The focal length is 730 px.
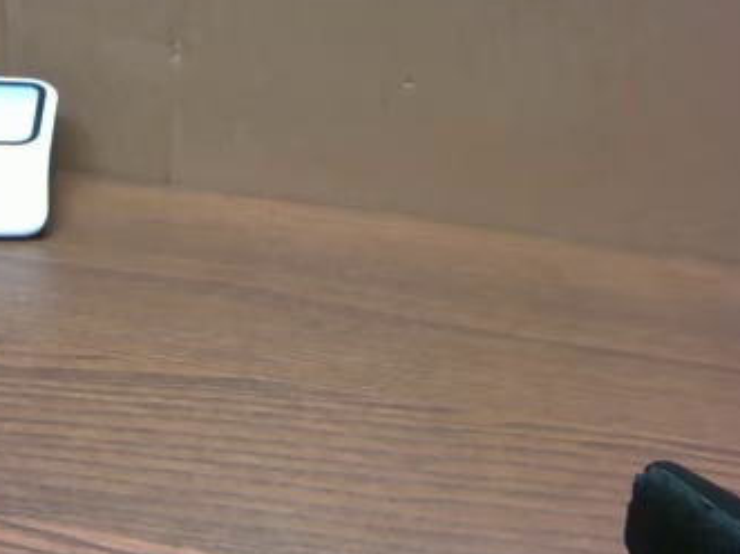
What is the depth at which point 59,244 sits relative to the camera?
50.9 cm

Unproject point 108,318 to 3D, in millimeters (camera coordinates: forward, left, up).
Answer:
(436, 162, -26)

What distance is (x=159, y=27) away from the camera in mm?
567

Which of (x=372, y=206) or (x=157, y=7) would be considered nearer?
(x=157, y=7)

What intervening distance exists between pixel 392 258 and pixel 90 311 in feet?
0.754

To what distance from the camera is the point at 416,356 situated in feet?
1.491

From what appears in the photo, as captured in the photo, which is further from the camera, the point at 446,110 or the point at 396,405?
the point at 446,110

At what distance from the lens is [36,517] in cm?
30.2

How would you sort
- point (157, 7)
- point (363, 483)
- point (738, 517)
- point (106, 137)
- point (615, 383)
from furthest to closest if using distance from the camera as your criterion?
point (106, 137) → point (157, 7) → point (615, 383) → point (363, 483) → point (738, 517)

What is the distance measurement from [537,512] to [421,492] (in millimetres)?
54

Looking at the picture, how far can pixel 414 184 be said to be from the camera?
2.049 ft

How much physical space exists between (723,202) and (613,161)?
0.096m

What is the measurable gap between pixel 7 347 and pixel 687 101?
520 millimetres

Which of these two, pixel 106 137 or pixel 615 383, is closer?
pixel 615 383

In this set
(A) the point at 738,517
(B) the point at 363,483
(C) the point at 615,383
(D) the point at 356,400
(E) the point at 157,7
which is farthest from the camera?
(E) the point at 157,7

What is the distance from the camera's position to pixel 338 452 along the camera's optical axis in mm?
368

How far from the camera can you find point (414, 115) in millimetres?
596

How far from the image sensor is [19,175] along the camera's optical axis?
0.479 meters

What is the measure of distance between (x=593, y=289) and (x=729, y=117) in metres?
0.176

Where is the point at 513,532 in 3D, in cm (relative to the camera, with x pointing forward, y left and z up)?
(34.3, -6.3, -11.4)

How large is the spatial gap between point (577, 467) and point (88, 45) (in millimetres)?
485

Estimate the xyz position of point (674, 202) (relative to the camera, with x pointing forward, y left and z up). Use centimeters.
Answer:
(62.5, -24.8, 6.3)

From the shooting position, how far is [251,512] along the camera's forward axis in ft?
1.069
